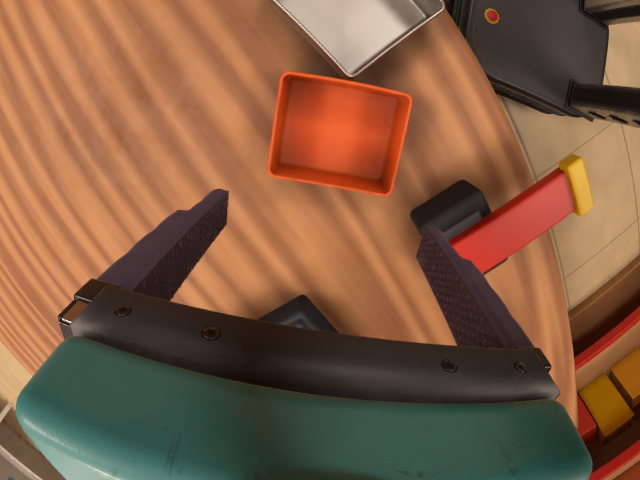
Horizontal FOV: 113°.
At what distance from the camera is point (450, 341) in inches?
17.56

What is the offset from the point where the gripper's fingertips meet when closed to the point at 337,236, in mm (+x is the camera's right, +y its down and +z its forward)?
(17, 6, 173)

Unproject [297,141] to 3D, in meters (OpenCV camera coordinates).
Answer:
(-0.024, -0.105, 0.334)

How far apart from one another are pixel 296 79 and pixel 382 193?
14.7cm

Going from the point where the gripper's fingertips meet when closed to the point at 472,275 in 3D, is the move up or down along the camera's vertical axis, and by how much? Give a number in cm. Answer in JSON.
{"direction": "down", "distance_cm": 2.7}

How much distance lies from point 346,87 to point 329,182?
103 mm

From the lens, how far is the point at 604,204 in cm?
114.1

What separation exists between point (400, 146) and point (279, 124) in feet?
0.382

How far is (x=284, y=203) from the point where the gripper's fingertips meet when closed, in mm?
167

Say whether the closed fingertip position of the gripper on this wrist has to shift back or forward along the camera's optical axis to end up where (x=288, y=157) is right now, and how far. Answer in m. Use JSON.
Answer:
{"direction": "forward", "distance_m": 0.133}

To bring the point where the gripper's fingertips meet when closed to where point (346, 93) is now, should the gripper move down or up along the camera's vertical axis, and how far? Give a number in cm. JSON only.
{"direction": "up", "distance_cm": 14.1}

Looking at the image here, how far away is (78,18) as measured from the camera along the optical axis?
0.868 ft

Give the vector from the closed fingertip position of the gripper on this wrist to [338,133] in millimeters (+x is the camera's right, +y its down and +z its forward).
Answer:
(16, -102, 121)

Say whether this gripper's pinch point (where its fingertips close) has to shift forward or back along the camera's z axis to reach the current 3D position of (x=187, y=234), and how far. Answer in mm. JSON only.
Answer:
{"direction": "back", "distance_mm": 69}

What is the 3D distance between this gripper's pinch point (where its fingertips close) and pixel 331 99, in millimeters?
172

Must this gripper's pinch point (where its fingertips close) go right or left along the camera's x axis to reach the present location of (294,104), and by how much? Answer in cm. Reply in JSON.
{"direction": "left", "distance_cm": 3.0}

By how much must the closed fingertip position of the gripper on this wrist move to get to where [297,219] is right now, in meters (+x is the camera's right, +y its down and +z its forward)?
(-0.030, -0.014, 0.165)

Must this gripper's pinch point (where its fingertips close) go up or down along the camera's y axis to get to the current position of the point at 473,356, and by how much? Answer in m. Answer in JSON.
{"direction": "down", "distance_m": 0.042}

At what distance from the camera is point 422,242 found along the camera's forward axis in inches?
8.10

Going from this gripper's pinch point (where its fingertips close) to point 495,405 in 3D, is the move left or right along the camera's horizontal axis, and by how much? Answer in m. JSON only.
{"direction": "right", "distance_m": 0.037}
